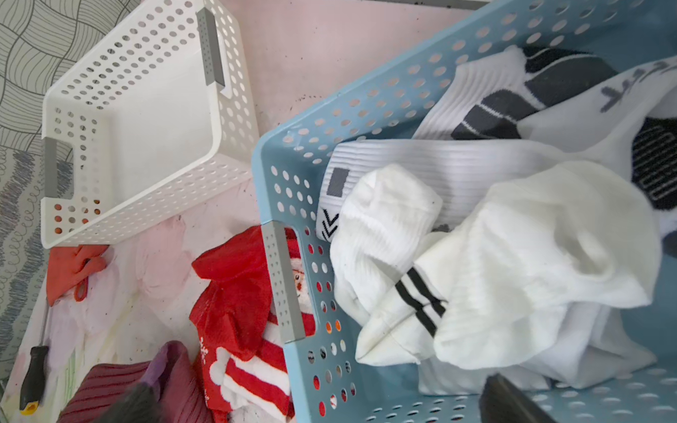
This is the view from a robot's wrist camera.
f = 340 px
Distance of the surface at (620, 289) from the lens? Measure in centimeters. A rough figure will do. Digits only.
16
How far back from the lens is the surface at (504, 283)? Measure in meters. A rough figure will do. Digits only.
0.18
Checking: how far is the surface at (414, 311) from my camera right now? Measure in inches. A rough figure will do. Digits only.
8
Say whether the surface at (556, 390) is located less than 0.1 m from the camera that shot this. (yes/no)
No.
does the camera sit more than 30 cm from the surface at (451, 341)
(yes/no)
No.
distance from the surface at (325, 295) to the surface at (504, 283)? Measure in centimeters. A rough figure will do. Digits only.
13
